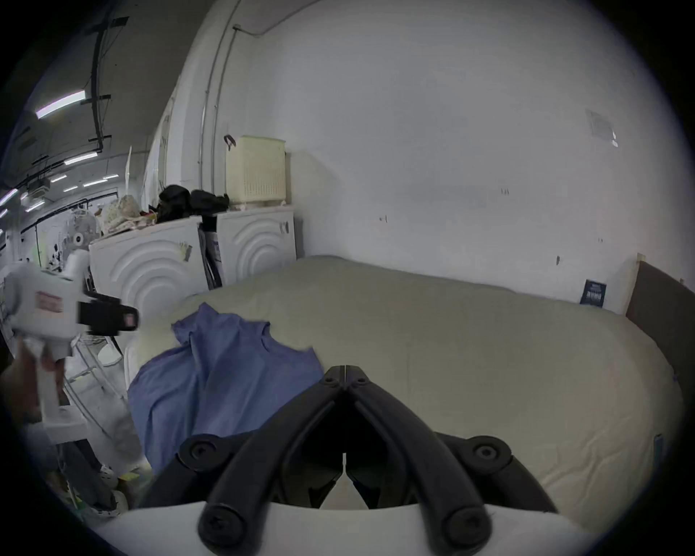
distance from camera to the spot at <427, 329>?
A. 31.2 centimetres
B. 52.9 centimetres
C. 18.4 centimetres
B
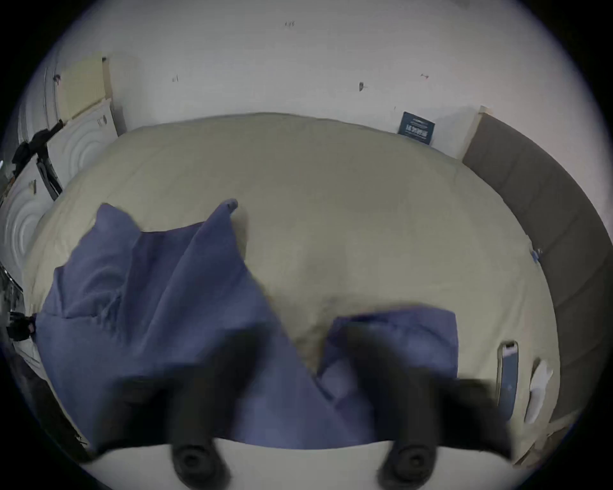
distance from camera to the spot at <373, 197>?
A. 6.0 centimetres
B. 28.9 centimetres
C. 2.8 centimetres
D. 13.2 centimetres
B
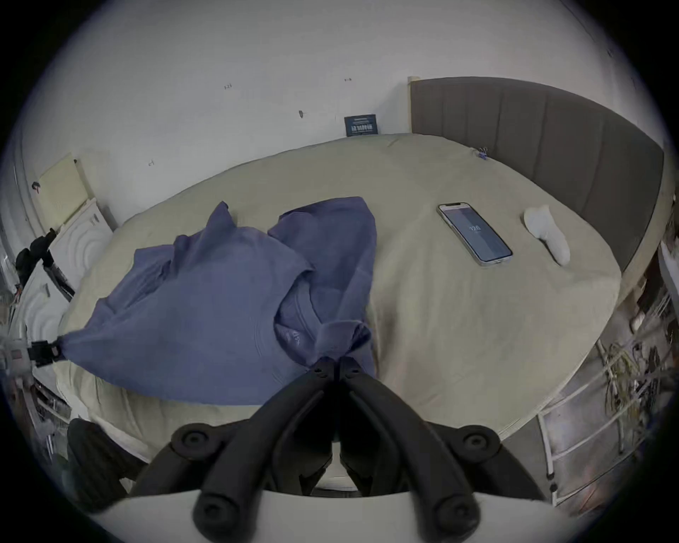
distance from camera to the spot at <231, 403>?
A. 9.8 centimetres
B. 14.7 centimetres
B
